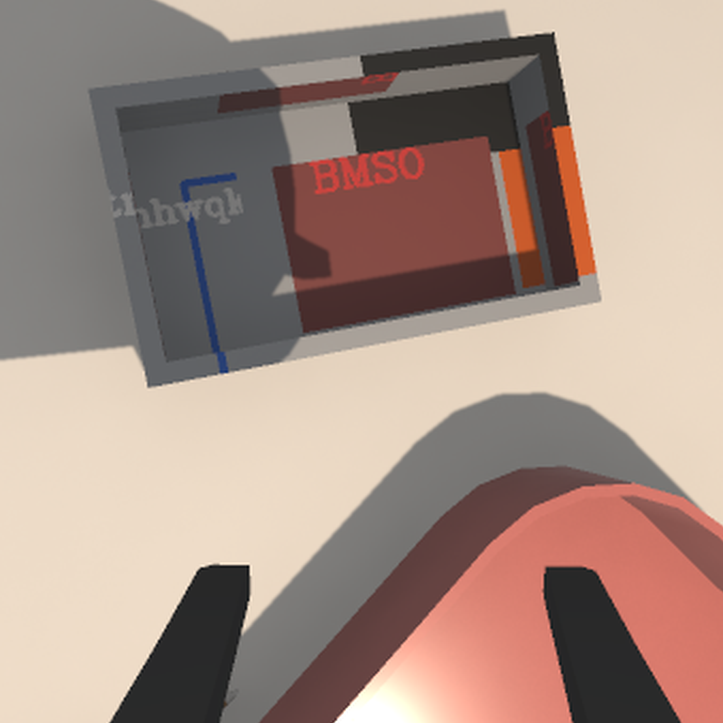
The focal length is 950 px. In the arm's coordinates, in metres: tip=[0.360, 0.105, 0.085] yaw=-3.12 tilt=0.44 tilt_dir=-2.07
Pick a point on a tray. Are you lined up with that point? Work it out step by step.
Tray: pixel (344, 203)
Where the gripper would land: (304, 488)
Error right in the image ≈ 0.009 m
Error up in the image ≈ 0.066 m
Image right, in the arm's axes = (cos(yaw), sin(yaw)) = (cos(-3.12), sin(-3.12)) = (-1.000, -0.022)
Image up, in the arm's axes = (-sin(yaw), cos(yaw)) = (0.022, -1.000)
Move = error right × image right + error up × image up = 0.009 × (-1.000, -0.022) + 0.066 × (0.022, -1.000) = (-0.008, -0.066) m
New position = tip + move = (0.360, 0.105) + (-0.008, -0.066) = (0.352, 0.039) m
Length of the move = √((-0.008)² + (-0.066)²) = 0.066 m
Lined up (within 0.02 m)? 0.066 ≥ 0.02, so no
